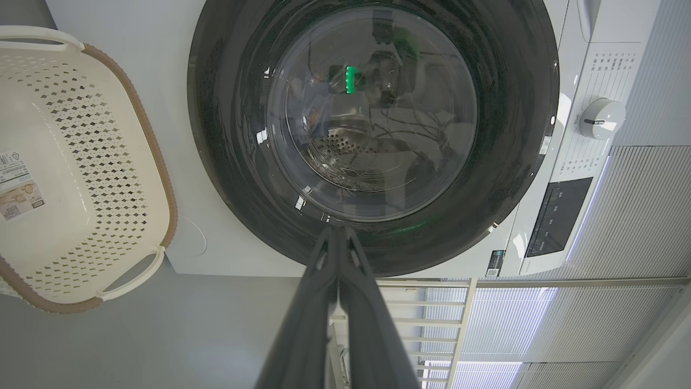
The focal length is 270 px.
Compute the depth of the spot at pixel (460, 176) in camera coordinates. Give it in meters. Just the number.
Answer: 0.353
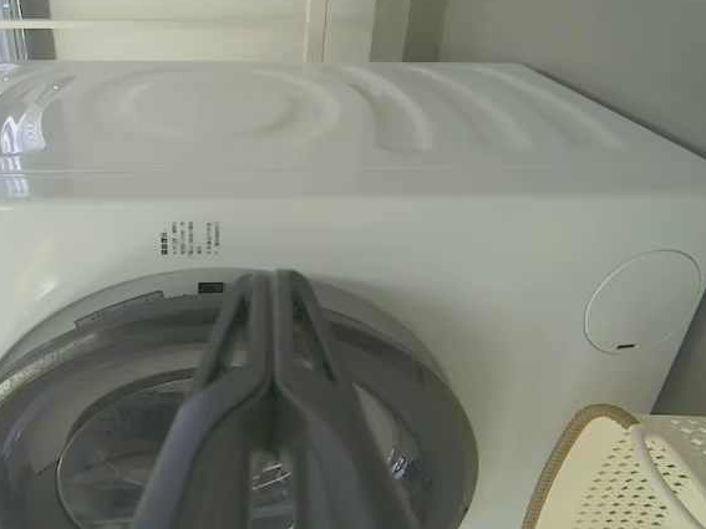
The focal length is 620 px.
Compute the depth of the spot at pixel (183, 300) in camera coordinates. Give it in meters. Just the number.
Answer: 0.420
